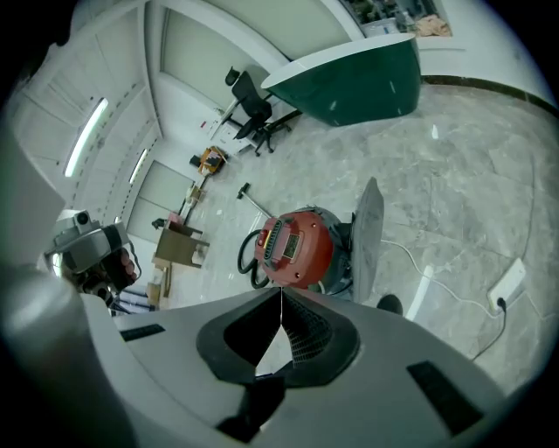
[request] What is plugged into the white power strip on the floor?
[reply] A black plug with a dark cord is plugged into the end of the white power strip.
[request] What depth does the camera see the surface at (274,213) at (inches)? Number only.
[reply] 44.7
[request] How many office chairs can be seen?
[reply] One chair
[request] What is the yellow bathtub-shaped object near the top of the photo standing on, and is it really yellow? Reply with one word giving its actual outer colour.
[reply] Green
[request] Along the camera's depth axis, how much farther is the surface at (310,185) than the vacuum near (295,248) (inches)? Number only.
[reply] 25.8
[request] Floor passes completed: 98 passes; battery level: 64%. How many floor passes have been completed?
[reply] 98 passes
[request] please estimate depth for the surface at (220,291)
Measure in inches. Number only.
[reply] 50.7
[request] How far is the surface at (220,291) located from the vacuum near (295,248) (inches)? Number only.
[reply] 54.2
